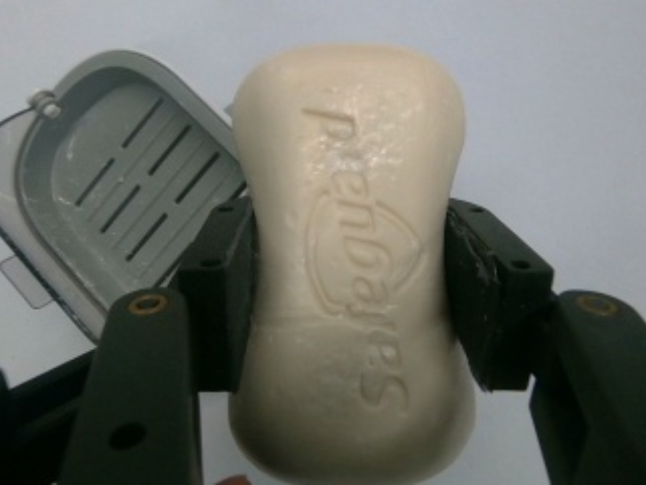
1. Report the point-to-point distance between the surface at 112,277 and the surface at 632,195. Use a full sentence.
A straight line from the surface at 112,277 to the surface at 632,195 would be 23.4 centimeters long.
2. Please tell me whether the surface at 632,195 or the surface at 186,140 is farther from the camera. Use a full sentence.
Depth comparison of the surface at 632,195 and the surface at 186,140: the farther is the surface at 632,195.
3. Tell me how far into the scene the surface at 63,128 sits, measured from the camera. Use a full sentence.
Seen from the camera, the surface at 63,128 lies at a depth of 17.1 centimeters.
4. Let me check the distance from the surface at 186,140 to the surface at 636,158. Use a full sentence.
Taking depth into account, the surface at 186,140 and the surface at 636,158 are 20.5 centimeters apart.
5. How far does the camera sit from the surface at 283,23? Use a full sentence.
In camera coordinates, the surface at 283,23 has a depth of 21.8 centimeters.
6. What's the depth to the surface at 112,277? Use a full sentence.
The distance from the camera to the surface at 112,277 is 17.2 centimeters.
